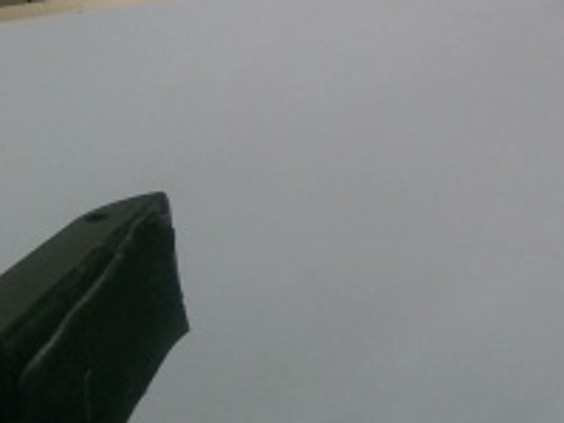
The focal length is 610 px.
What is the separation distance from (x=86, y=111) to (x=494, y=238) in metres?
0.201

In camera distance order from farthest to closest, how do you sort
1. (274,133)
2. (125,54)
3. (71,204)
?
1. (125,54)
2. (274,133)
3. (71,204)

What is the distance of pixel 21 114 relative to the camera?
1.017ft

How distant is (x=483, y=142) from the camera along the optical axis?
0.269 metres

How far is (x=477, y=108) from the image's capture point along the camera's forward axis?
0.294 m

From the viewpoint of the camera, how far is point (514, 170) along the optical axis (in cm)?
25.1

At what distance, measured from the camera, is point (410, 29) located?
1.234ft

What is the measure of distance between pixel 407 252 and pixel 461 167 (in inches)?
2.34

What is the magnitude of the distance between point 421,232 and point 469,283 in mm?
30

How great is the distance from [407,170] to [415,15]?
181 mm

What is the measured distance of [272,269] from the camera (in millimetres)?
217

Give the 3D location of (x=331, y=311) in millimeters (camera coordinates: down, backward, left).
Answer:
(32, -199, -16)

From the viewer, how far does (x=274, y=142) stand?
279 mm

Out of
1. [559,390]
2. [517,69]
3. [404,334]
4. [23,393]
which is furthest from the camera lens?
[517,69]

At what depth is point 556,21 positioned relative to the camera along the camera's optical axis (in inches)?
14.99

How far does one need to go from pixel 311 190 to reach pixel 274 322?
69mm

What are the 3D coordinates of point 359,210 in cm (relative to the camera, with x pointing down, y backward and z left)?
(-0.1, -23.8, -3.1)

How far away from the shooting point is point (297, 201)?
0.802 ft

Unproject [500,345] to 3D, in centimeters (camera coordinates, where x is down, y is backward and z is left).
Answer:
(4.1, -18.2, -6.7)

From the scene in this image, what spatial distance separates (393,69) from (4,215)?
0.198 meters

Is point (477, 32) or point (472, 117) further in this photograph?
point (477, 32)

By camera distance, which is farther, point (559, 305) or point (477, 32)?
point (477, 32)
